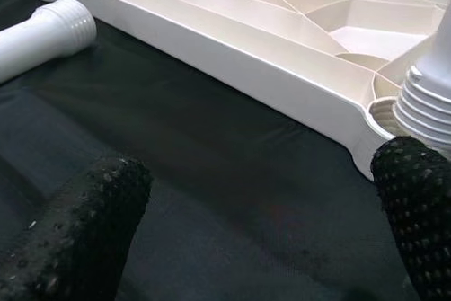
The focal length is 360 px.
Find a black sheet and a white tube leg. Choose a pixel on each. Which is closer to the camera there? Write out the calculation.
Black sheet: pixel (263, 247), depth ≈ 18.2 cm
White tube leg: pixel (60, 29), depth ≈ 31.1 cm
Compare the depths: 18.2 < 31.1
Answer: black sheet
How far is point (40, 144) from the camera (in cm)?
24.0
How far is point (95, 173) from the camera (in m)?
0.08
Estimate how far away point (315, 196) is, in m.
0.21
